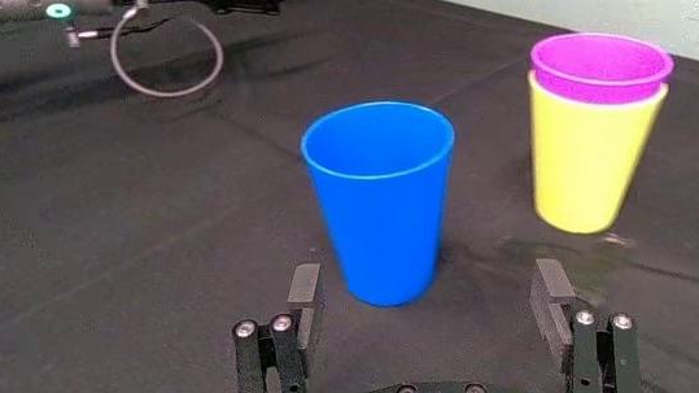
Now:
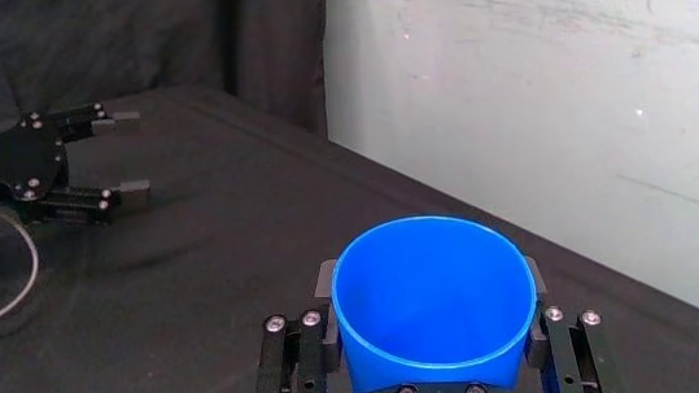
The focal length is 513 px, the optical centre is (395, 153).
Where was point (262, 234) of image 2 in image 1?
[382, 51]
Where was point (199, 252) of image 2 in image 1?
[332, 63]
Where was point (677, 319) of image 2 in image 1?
out of view
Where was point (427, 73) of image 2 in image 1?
out of view
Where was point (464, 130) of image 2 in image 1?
out of view
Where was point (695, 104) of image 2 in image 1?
out of view
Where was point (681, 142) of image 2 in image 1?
out of view
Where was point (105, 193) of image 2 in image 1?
out of view
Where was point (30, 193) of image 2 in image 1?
out of view
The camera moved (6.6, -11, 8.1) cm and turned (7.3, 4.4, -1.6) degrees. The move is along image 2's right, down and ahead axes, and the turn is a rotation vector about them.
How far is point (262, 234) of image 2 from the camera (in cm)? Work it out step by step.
In image 1: (382, 51)
Lens distortion: small
Corrected for the turn = (382, 51) rotated by (-7.3, -4.4, 1.6) degrees = (345, 116)
Disparity in y = 116 - 234 = -118 px
Pixels from centre = 116 - 153 = -37 px
Depth = (focal length * move down - pixels from centre * move ahead) / disparity = (513 * (-11) - (-37) * 8.1) / (-118) = (-5643 - (-299.7)) / (-118) = -5343.3 / (-118) = 45.3 cm
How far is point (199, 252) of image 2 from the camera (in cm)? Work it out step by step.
In image 1: (332, 63)
Lens distortion: small
Corrected for the turn = (332, 63) rotated by (-7.3, -4.4, 1.6) degrees = (294, 126)
Disparity in y = 126 - 252 = -126 px
Pixels from centre = 126 - 153 = -27 px
Depth = (focal length * move down - pixels from centre * move ahead) / disparity = (513 * (-11) - (-27) * 8.1) / (-126) = (-5643 - (-218.7)) / (-126) = -5424.3 / (-126) = 43.1 cm
